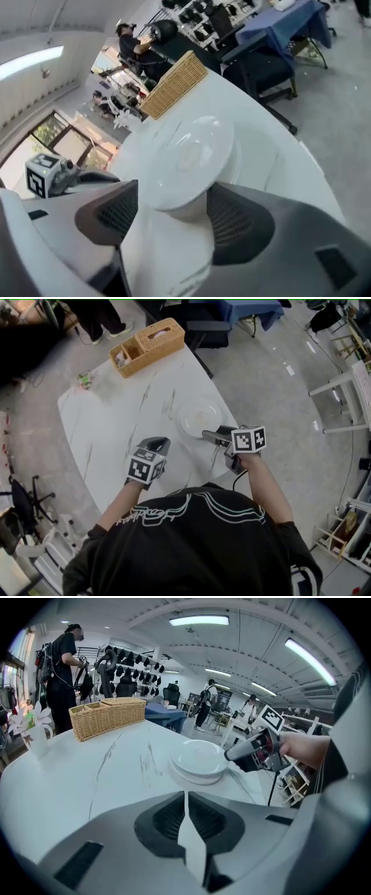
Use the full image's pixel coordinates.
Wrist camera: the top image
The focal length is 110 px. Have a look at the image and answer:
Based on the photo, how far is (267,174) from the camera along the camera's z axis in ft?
0.342

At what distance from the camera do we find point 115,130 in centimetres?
251.0

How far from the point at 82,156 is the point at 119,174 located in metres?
2.971

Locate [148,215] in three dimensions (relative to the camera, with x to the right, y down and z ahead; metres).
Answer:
(-0.061, 0.120, 0.182)

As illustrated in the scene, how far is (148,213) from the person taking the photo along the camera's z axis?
0.185 m

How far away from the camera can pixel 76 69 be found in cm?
178.9

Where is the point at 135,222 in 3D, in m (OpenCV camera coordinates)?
(-0.091, 0.146, 0.191)

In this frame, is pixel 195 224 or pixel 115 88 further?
pixel 115 88

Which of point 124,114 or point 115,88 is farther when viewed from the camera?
point 115,88

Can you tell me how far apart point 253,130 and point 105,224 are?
0.569 feet

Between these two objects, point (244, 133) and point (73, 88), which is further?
point (73, 88)

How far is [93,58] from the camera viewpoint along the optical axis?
6.144ft

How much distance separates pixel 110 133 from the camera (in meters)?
2.409

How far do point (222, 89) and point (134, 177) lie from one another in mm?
329

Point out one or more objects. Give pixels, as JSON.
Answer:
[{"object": "plates", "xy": [188, 153]}]

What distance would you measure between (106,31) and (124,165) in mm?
3445

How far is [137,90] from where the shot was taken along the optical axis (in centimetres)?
348.6

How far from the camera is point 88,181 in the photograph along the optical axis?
0.614ft
